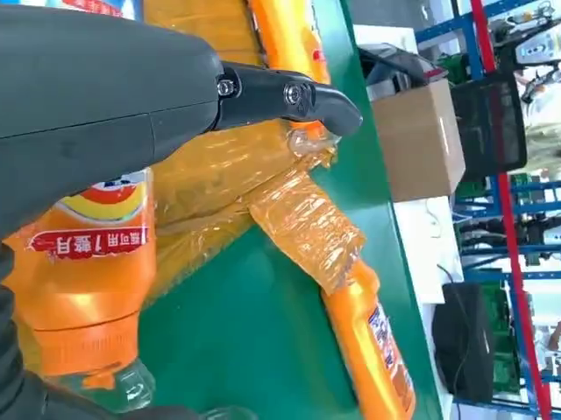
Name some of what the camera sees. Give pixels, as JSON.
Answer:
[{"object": "orange bottle", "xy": [95, 262]}]

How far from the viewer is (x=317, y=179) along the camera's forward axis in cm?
54.1

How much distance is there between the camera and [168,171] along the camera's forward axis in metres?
0.321

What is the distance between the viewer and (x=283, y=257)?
0.449 metres

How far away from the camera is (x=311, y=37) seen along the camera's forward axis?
1.374 feet

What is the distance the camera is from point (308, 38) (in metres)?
0.416

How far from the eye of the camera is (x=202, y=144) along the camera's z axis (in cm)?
35.7
